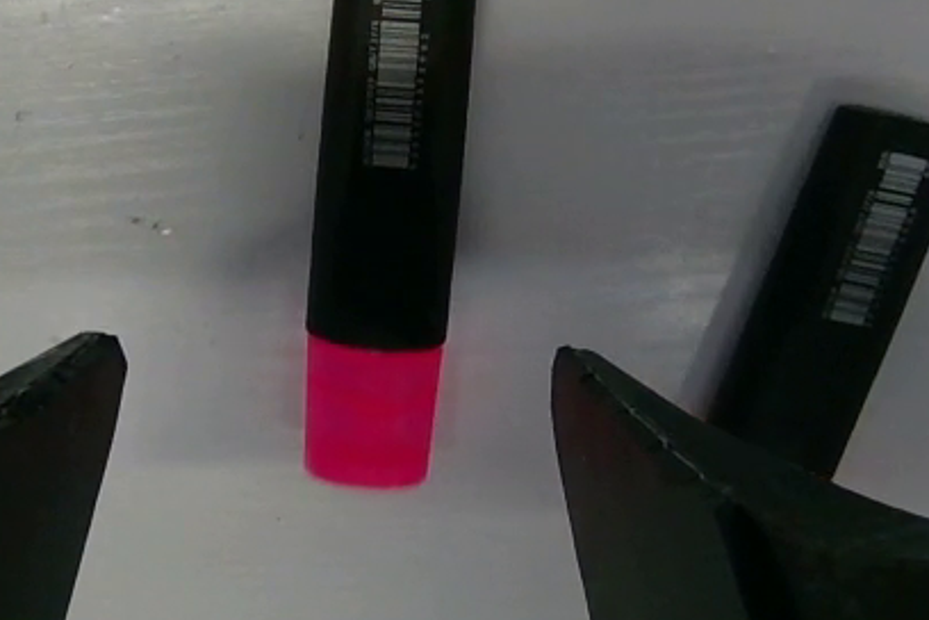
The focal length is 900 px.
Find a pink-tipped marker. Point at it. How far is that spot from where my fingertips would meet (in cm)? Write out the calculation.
Where the fingertips would meet: at (330, 361), depth ≈ 14.9 cm
Pink-tipped marker: at (395, 121), depth ≈ 15.7 cm
Ahead = object depth - fingertip depth = 15.7 - 14.9 = 0.8 cm
Right of the fingertips ≈ 1.1 cm
Down from the fingertips ≈ -4.1 cm
Distance = √(ahead² + right² + down²) = √(0.8² + 1.1² + (-4.1)²) = 4.3 cm
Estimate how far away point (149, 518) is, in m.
0.207
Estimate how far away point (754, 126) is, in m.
0.167
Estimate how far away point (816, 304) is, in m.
0.166
